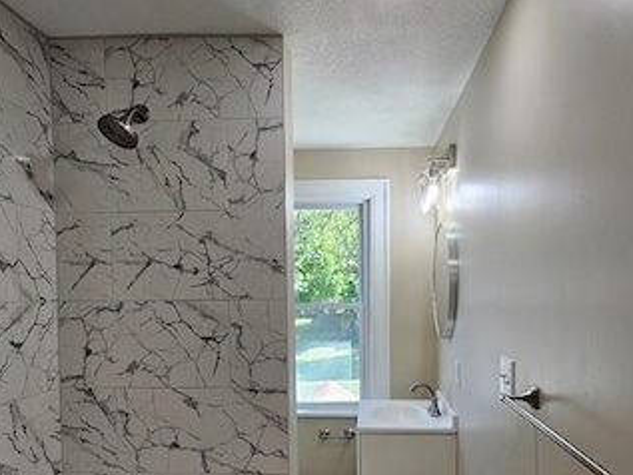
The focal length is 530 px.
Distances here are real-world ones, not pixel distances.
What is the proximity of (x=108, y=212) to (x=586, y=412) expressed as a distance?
1.57 metres

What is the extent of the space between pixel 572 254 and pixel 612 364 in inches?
10.6

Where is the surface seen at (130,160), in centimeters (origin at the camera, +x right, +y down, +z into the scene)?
(-61, -24, 188)

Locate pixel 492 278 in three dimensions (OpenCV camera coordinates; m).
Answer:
(0.60, 0.15, 1.76)

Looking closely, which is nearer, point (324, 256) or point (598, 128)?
point (598, 128)

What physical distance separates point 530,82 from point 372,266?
6.75 feet

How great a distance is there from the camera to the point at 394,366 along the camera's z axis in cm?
325

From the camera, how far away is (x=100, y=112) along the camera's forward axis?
1.92 meters

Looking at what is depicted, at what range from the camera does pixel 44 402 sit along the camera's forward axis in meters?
1.71

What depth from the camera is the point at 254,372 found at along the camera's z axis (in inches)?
69.4

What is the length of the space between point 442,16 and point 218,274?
1.10 meters

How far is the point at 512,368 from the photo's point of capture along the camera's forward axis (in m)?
1.45

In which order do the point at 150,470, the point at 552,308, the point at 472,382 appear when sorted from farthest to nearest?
the point at 472,382, the point at 150,470, the point at 552,308

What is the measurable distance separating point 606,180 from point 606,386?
14.3 inches

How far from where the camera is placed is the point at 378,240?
3332 millimetres

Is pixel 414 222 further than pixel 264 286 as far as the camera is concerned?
Yes

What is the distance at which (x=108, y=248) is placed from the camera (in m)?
1.85

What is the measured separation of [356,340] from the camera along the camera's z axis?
3421 millimetres

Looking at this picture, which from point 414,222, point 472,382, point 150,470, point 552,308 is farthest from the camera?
point 414,222

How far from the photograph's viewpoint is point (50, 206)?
73.4 inches

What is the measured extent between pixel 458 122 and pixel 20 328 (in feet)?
6.44

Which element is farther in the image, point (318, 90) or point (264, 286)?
point (318, 90)

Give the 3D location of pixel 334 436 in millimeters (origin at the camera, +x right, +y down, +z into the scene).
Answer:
(124, 1291, 3246)
